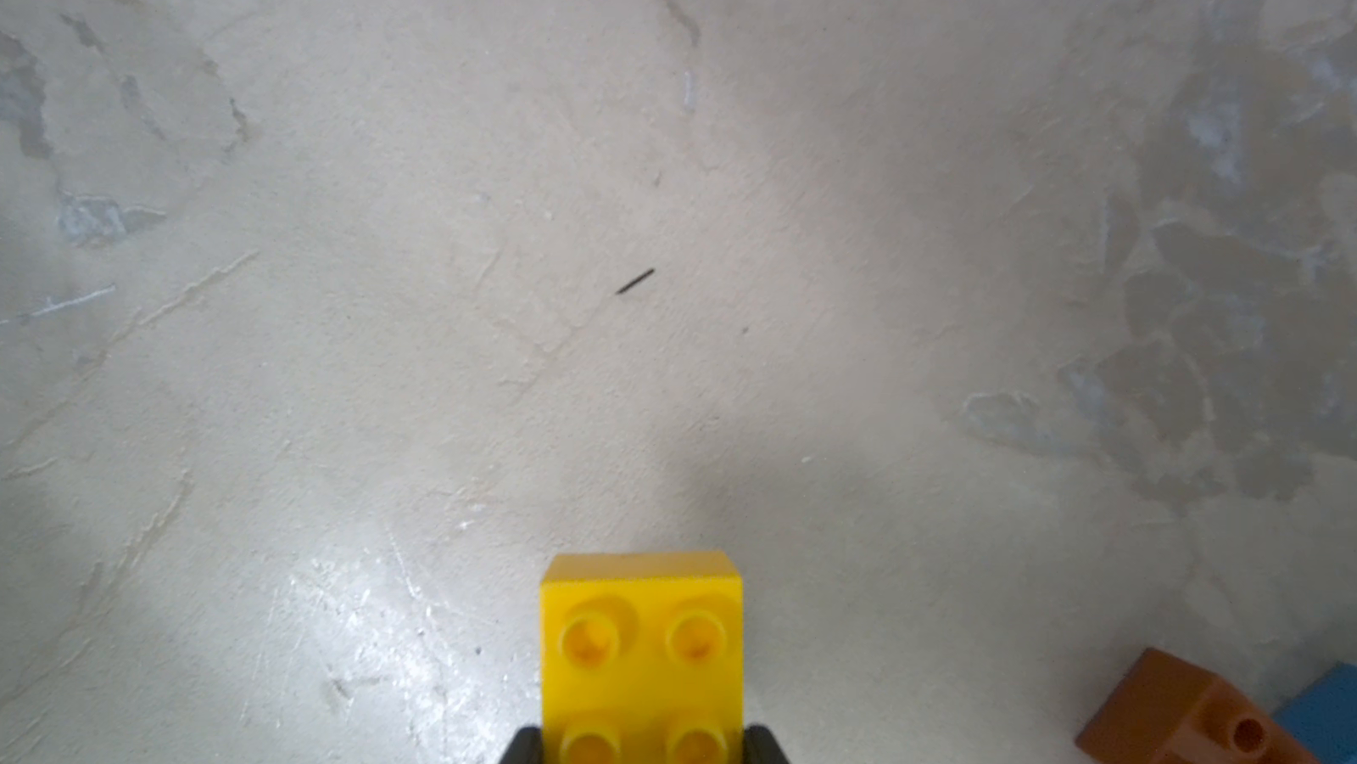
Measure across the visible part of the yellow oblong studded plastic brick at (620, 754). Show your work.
True size ≈ 2.9 cm
Edges: (547, 755), (738, 754)
Apparent size = √((738 - 547)² + (755 - 754)²) = 191 px
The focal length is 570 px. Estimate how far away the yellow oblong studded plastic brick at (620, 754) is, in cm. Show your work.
Depth = focal length × true size / apparent size = 570 × 2.9 / 191 = 8.7 cm
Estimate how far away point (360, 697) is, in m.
0.153
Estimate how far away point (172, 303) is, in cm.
15.3
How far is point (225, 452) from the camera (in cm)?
15.3
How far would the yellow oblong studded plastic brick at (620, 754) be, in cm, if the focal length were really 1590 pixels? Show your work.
Depth = focal length × true size / apparent size = 1590 × 2.9 / 191 = 24.1 cm
